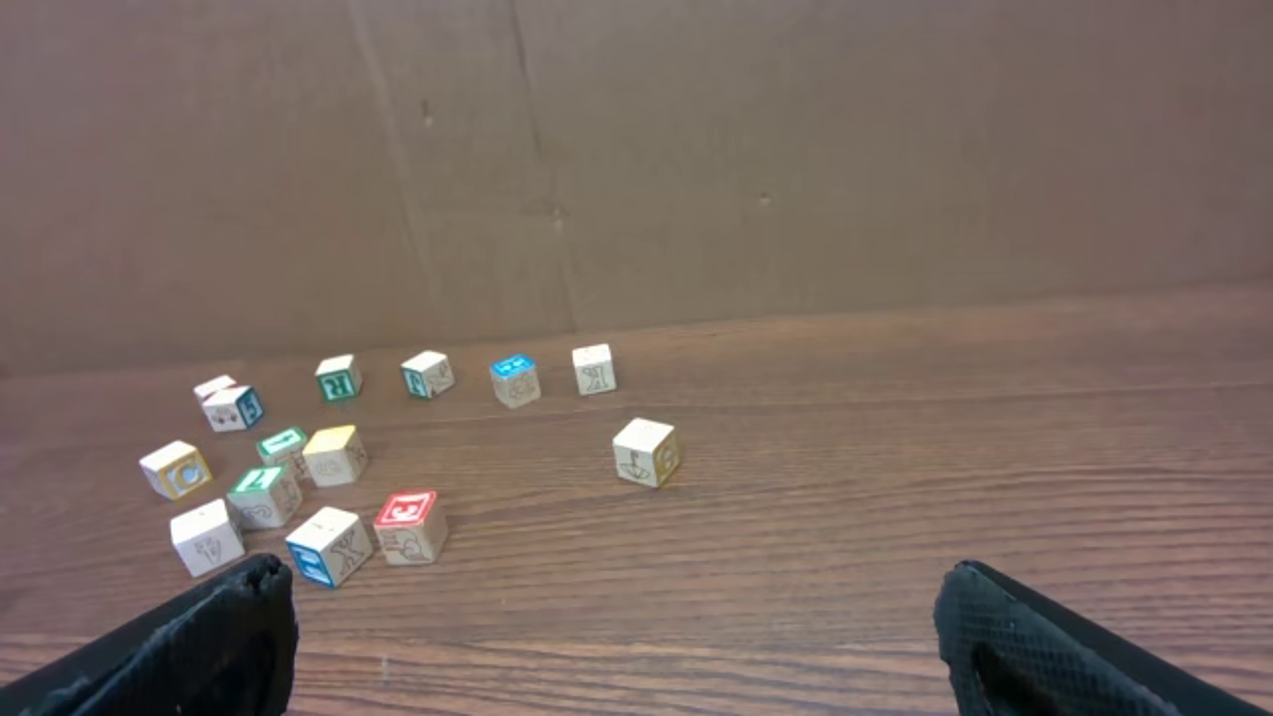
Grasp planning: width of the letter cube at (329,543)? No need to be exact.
4 cm.
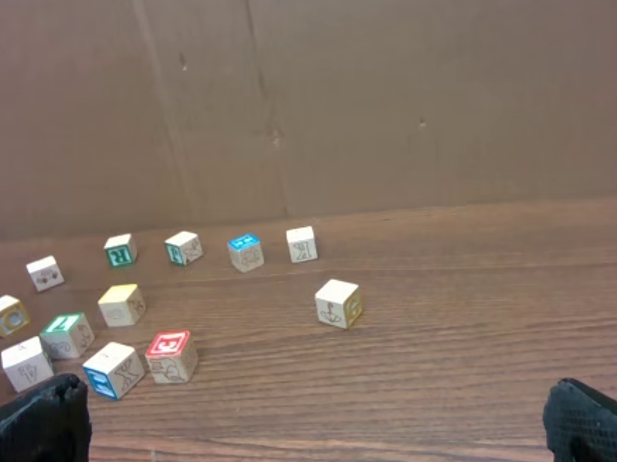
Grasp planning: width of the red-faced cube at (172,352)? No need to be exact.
4 cm.
